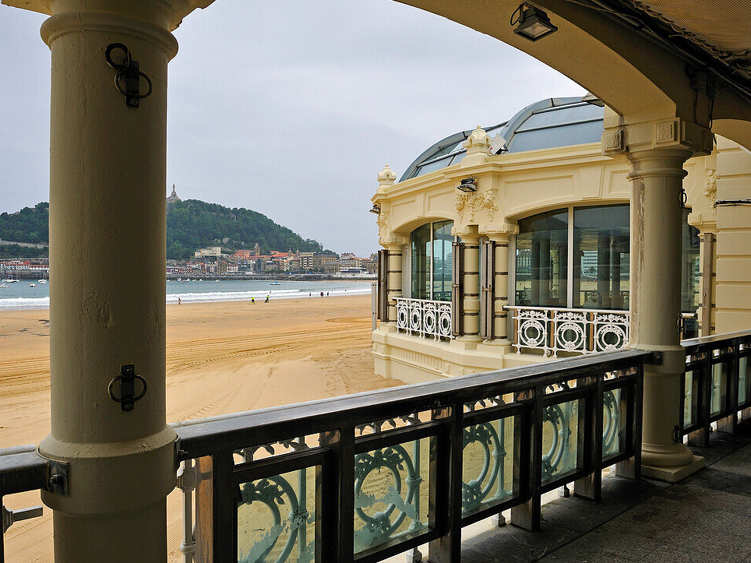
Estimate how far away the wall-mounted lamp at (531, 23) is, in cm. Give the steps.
Opposite edges: (516, 9), (556, 31)
Physical size ≈ 22.7 cm
Size in the image = √((556 − 516)² + (31 − 9)²) = 46 px
Focal length ≈ 530 px
Depth = focal length × physical size / size in the image = 530 × 22.7 / 46 = 261.5 cm
